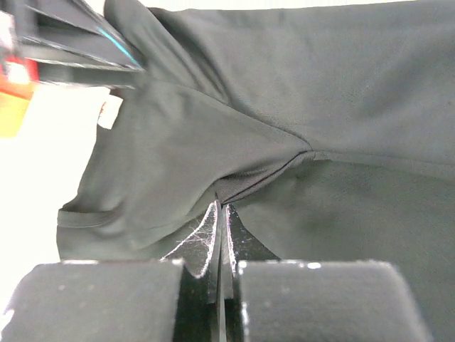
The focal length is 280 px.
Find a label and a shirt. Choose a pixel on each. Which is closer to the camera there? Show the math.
Label: pixel (110, 112), depth ≈ 27.5 cm
Shirt: pixel (298, 85), depth ≈ 19.2 cm
Comparison: 19.2 < 27.5
Answer: shirt
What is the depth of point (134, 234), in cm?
23.6
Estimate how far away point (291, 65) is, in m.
0.196
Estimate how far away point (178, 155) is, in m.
0.228
